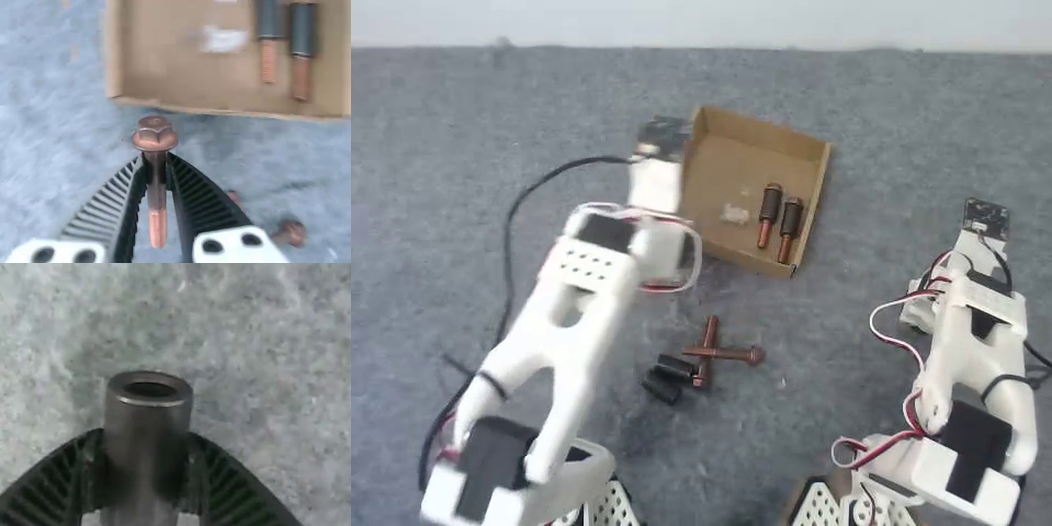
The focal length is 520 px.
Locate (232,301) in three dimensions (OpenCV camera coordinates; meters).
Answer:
(0.013, -0.022, 0.120)

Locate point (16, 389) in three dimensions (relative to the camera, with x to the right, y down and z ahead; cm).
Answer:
(-3.8, -0.1, 12.6)

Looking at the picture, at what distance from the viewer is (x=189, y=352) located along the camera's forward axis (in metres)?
0.123

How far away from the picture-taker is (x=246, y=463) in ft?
0.428

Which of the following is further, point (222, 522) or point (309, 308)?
point (309, 308)

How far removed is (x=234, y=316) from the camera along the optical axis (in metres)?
0.121

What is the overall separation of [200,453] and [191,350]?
0.081 feet

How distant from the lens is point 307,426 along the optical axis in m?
0.128

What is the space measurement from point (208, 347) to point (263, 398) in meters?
0.018

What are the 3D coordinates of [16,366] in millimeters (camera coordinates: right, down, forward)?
(-38, -7, 125)

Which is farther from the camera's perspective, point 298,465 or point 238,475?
point 298,465

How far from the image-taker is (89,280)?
0.391 feet

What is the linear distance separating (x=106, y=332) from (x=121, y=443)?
28 mm

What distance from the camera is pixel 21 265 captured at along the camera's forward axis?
0.389 ft

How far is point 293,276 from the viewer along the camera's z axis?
0.389 ft

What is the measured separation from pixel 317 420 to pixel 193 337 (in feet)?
0.120

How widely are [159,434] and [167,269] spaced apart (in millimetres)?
39

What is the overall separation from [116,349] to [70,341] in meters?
0.011

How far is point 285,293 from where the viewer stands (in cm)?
12.0

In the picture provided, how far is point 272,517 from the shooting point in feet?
0.322
